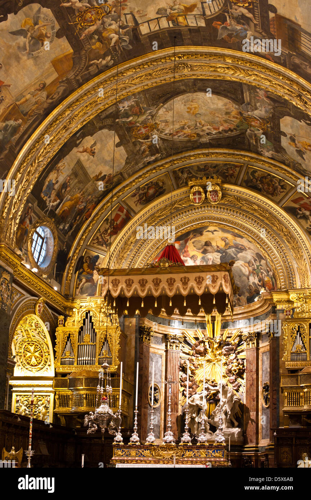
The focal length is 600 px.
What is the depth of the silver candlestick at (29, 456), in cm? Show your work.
Opposite edges: (27, 449), (30, 467)
Real size ~ 29.7 cm
Apparent size = sqrt((30 - 27)**2 + (467 - 449)**2) = 18 px
Depth = focal length * real size / apparent size = 600 * 29.7 / 18 = 990.0 cm
